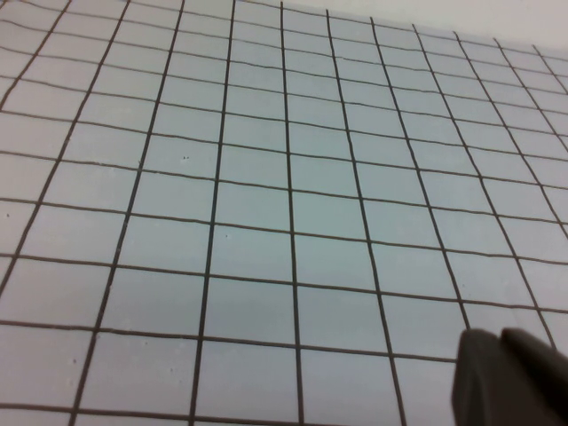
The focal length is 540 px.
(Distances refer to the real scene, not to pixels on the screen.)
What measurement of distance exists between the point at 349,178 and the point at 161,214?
0.18m

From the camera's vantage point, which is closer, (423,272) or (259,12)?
(423,272)

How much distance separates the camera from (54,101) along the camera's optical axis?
480mm

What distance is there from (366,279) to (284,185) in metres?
0.11

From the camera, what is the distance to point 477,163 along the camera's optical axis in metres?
0.55

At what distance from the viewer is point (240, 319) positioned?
0.35 m

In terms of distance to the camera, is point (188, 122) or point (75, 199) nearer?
point (75, 199)

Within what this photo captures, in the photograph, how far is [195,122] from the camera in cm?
50.3

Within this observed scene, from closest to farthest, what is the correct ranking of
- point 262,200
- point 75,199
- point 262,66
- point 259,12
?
1. point 75,199
2. point 262,200
3. point 262,66
4. point 259,12

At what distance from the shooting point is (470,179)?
0.53 metres

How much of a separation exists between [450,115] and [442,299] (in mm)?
283

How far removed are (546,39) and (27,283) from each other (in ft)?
2.56

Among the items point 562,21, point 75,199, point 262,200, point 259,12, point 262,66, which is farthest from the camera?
point 562,21

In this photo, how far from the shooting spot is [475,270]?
0.44 meters

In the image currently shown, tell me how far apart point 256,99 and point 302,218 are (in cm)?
17.3

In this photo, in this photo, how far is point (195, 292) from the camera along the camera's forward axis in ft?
1.19

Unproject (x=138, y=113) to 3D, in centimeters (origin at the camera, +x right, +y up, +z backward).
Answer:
(-13.2, 10.2, -49.4)

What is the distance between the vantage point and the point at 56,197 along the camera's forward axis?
40.0cm

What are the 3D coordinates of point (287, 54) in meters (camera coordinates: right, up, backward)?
(0.006, 0.200, -0.636)

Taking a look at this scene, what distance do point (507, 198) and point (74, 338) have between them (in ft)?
1.32

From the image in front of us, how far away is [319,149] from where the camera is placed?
51.4 centimetres

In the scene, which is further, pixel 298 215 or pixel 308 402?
pixel 298 215

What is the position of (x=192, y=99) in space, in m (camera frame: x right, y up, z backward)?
(-0.088, 0.122, -0.527)
